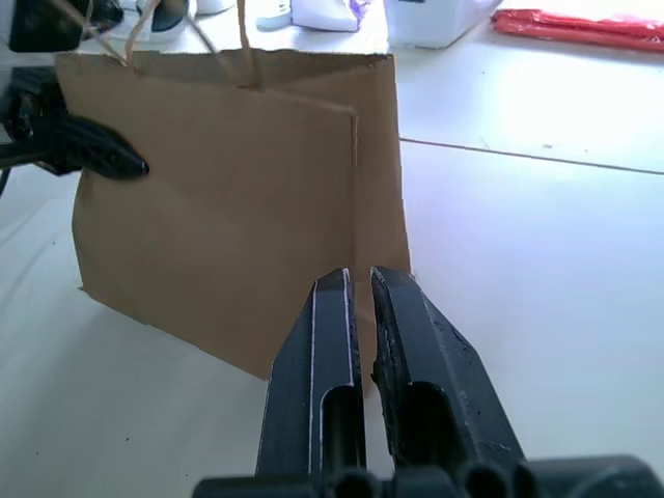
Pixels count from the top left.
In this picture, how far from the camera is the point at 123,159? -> About 195 millimeters.
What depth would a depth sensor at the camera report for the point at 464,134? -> About 336 millimeters.
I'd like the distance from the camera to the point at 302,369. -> About 66 millimeters.
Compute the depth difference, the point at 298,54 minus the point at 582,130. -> About -187 millimeters.
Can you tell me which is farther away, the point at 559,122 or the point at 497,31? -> The point at 497,31.
